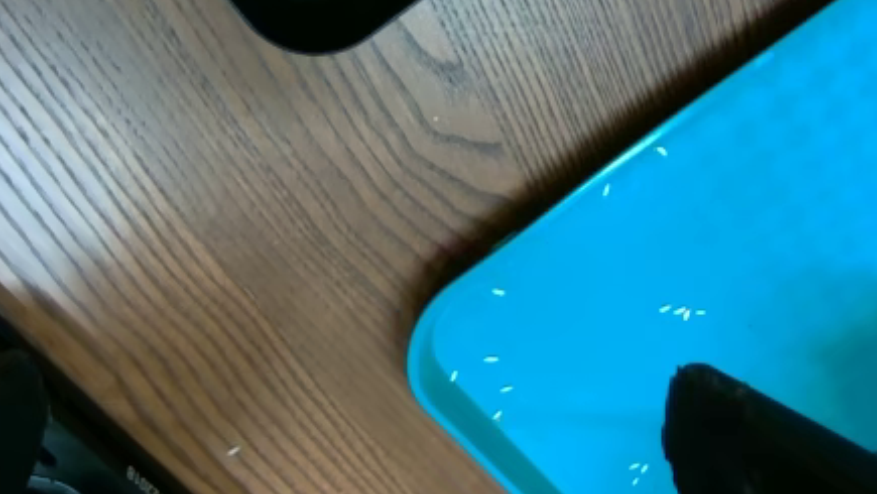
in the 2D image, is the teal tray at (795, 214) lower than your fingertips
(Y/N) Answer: N.
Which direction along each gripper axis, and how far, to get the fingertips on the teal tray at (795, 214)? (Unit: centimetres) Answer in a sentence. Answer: Using the gripper's own axes, the move from the fingertips to the teal tray at (795, 214) is 19.5 cm right, 7.8 cm down and 17.7 cm forward.
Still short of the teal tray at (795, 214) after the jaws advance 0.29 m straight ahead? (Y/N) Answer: N.
